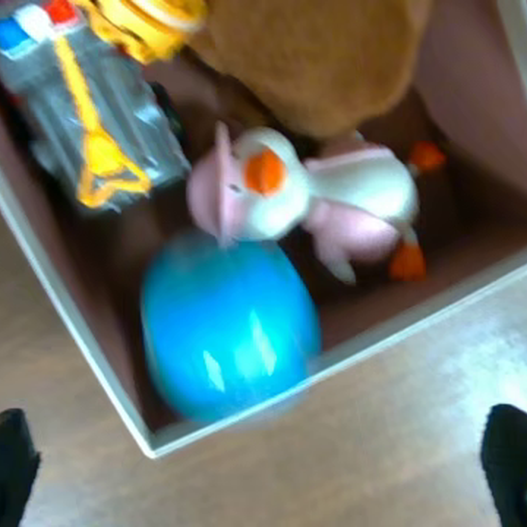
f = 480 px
Suppose a bug flipped the camera feed horizontally. Would the blue ball then show up to the left or right of the brown plush animal?
Answer:
Right
Which direction, right or left, is a sideways-moving arm going if it passes over the blue ball before the brown plush animal?
Answer:
Right
